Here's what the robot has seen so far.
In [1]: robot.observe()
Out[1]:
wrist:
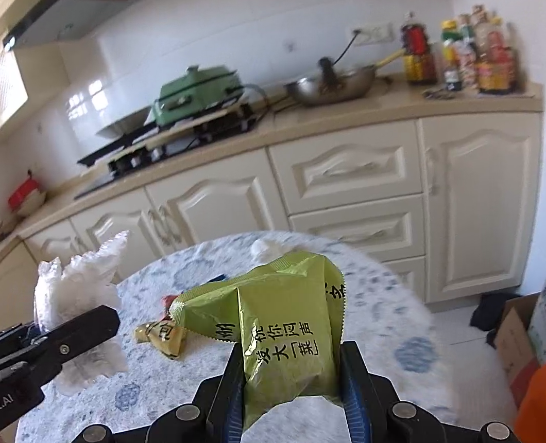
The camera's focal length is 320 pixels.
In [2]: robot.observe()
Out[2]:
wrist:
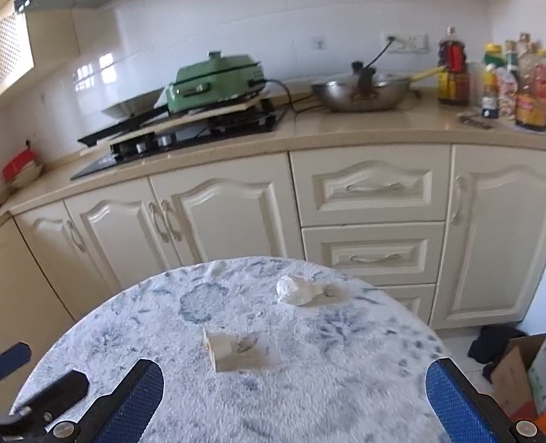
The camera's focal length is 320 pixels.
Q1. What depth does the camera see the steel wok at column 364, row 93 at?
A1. 31.7 inches.

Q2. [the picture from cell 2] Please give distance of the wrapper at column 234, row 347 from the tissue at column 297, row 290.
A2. 3.8 inches.

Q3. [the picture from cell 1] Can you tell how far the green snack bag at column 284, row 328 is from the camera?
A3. 4.0 inches.

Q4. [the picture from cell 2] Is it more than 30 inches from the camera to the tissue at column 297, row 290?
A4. No.

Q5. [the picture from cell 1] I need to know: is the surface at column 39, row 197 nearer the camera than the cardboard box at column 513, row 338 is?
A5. No.

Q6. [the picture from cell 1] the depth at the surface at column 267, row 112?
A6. 43.3 inches.

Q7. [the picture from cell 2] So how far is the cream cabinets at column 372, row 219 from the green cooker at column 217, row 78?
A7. 22.0 inches.

